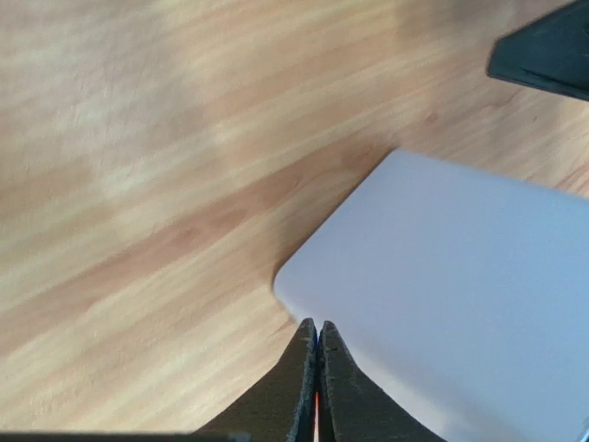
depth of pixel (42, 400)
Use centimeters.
Estimated at 19.2 cm.

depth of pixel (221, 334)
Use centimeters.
Estimated at 23.3 cm.

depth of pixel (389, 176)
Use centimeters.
Estimated at 24.9 cm.

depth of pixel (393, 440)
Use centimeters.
Estimated at 7.5 cm.

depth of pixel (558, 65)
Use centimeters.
Estimated at 21.2 cm.

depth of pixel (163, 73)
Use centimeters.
Estimated at 18.4 cm.

